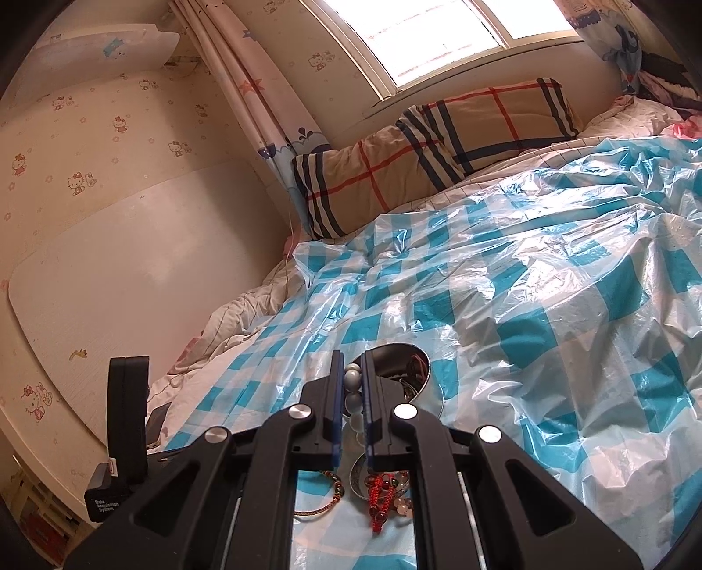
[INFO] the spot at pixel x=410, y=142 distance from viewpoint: 84.8 cm
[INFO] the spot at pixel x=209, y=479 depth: 4.8 cm
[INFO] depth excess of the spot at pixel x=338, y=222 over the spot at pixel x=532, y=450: 91.5 cm
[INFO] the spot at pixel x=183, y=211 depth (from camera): 91.3 cm
